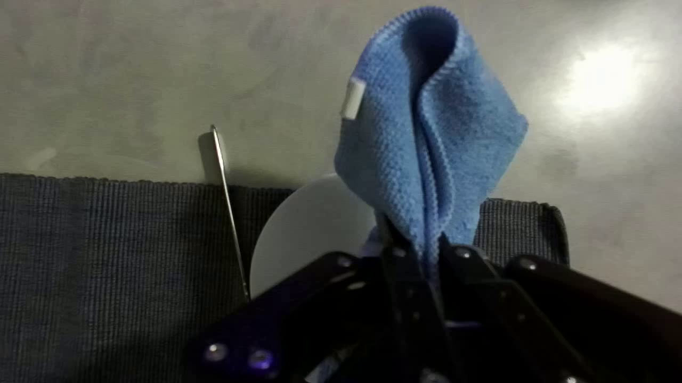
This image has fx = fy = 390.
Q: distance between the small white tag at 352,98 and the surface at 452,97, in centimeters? 3.6
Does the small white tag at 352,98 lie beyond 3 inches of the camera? Yes.
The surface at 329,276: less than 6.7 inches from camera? Yes.
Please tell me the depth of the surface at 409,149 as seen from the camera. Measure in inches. 5.4
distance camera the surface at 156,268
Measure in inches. 10.0
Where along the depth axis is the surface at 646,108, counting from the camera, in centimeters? 27.4
